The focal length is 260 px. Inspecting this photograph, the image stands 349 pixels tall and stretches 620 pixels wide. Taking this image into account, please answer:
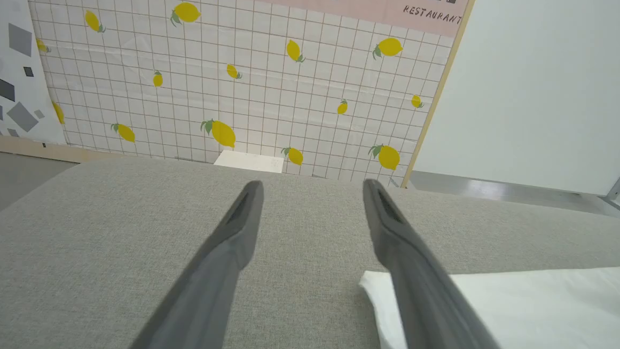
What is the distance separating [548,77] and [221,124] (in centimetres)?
123.8

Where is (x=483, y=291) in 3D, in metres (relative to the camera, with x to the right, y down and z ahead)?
(0.175, 0.119, 0.265)

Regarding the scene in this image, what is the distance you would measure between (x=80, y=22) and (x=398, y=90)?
0.980 m

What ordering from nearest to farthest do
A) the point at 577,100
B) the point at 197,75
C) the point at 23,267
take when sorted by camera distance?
the point at 23,267 → the point at 197,75 → the point at 577,100

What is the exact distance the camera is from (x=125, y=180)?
1.171ft

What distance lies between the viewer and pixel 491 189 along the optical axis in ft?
4.070

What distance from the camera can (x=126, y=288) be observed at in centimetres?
21.3

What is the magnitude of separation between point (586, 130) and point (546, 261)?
3.978 ft

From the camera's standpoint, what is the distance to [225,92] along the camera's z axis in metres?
0.828

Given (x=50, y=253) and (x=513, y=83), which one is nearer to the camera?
(x=50, y=253)

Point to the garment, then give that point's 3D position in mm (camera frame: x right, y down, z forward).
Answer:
(523,318), at (201, 136, 243)

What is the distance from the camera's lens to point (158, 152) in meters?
0.932

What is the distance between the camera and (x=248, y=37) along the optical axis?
0.749 metres

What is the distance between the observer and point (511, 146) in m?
1.130

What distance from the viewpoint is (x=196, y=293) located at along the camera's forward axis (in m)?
0.065

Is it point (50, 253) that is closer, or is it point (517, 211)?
point (50, 253)

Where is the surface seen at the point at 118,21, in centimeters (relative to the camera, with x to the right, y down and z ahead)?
(-55.8, -44.5, 71.3)

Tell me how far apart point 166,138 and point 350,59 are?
0.678 metres
